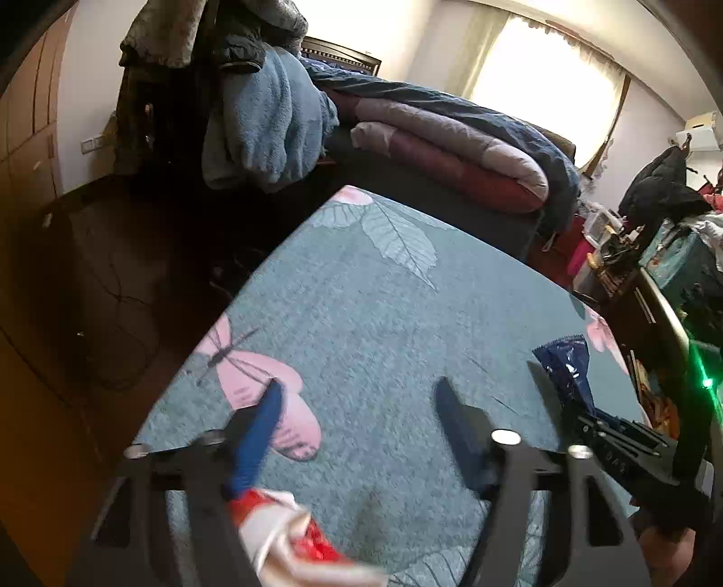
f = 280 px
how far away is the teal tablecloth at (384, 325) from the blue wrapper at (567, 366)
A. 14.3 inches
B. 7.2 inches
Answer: B. 7.2 inches
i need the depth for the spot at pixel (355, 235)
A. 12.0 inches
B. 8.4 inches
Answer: A. 12.0 inches
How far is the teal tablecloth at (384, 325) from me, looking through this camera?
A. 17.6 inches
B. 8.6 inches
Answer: B. 8.6 inches
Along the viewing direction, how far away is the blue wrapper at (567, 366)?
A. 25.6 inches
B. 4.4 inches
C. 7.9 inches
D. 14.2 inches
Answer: C. 7.9 inches
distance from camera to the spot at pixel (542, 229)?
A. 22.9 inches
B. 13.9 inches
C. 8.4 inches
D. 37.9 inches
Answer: A. 22.9 inches
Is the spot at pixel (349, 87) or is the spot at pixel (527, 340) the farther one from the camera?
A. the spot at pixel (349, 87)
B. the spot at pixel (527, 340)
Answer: A. the spot at pixel (349, 87)
